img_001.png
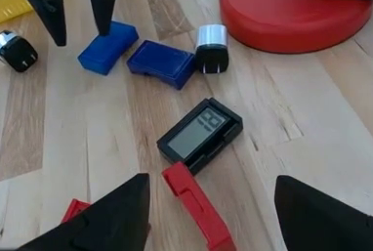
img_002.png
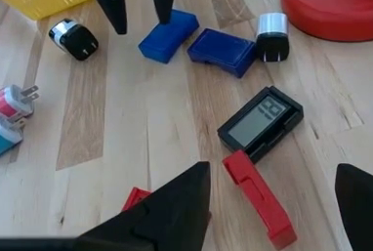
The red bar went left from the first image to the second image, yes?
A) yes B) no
B) no
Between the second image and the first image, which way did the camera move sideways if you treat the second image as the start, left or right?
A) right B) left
A) right
